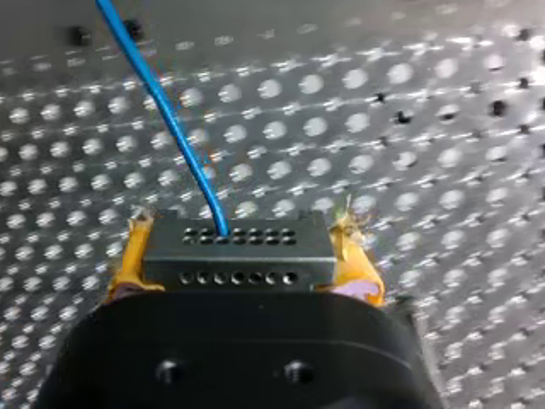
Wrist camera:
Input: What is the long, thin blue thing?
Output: It looks like a blue cable or cord.
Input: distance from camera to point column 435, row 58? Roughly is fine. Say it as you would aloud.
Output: two hundred thirty-one millimetres
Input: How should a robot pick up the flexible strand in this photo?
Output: Pinch it gently, without pulling hard.
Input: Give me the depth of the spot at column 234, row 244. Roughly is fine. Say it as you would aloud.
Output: one hundred twenty millimetres
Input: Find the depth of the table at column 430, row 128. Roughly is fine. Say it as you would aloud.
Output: two hundred thirty-nine millimetres
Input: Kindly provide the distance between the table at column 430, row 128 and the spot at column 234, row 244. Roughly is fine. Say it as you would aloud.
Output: one hundred fifty-one millimetres
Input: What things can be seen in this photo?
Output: There is a blue cable, a black gripper with a grey perforated metal part and worn orange-yellow pieces on either side, and a silver metal surface full of holes.
